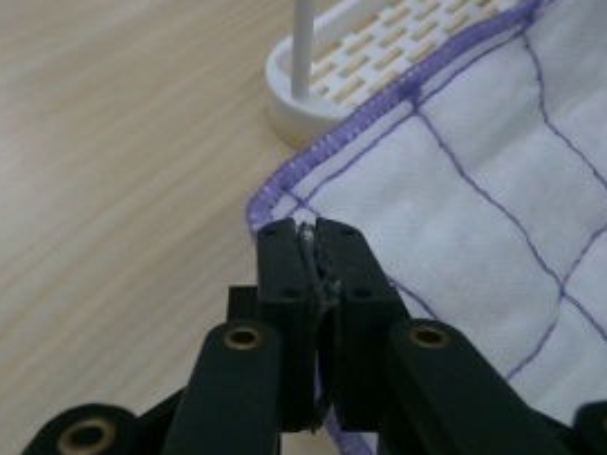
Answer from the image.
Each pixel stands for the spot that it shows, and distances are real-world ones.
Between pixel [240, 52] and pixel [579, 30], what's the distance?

Roughly 16.2cm.

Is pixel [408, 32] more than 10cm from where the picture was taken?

Yes.

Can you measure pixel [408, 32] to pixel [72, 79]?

Roughly 18.2cm.

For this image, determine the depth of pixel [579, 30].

Roughly 17.7cm.

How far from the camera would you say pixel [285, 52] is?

Roughly 23.1cm.

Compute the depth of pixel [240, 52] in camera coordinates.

Roughly 26.8cm.

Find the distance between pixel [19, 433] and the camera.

Roughly 15.6cm.

